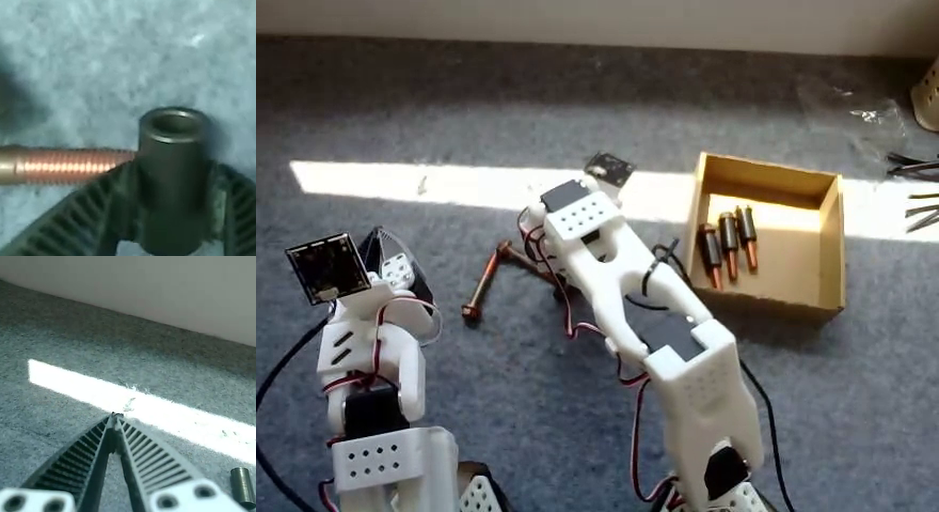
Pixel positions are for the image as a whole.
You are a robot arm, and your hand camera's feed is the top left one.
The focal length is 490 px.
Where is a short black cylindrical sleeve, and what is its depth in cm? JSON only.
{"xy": [173, 151], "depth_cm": 10.7}
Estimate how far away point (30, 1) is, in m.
0.103
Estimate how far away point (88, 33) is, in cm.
10.6
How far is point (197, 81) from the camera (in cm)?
11.0
